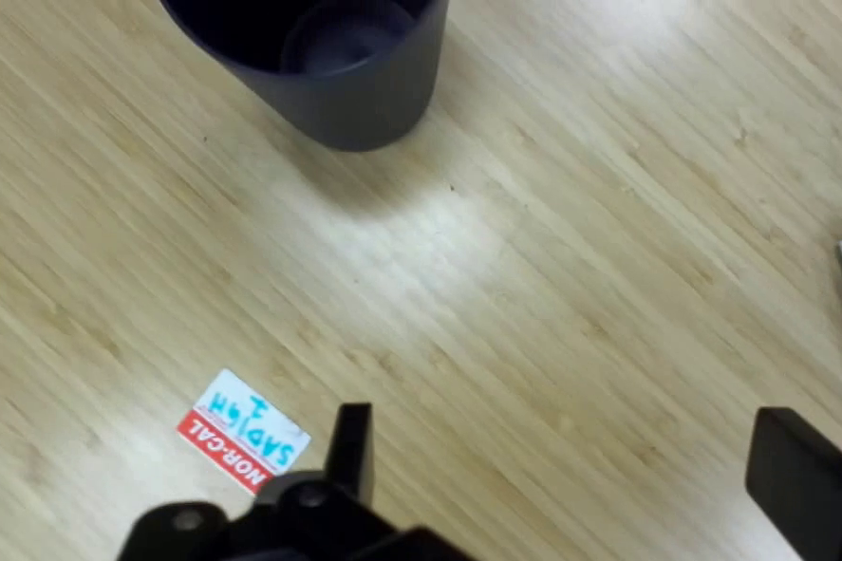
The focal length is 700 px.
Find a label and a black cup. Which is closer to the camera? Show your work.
Label: at (234, 425), depth ≈ 31.5 cm
Black cup: at (345, 105), depth ≈ 23.4 cm
Depths: 23.4 < 31.5
Answer: black cup
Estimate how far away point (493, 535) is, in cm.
30.9
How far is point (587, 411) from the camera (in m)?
0.306
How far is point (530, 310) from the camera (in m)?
0.306
